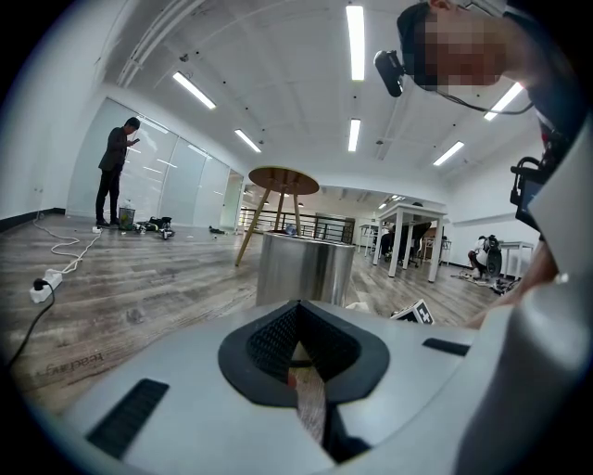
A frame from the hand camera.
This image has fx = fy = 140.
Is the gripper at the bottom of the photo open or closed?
Its black jaws look to be touching at the far tip, so it appears to be closed.

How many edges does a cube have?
12 edges

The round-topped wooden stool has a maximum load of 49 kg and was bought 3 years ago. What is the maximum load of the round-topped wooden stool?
49 kg

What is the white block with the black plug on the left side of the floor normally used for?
Powering electrical devices

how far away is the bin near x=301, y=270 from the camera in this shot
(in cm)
Approximately 26 centimeters.

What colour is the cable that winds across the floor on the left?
The winding cable is white.

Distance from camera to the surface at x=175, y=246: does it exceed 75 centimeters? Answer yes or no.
Yes.

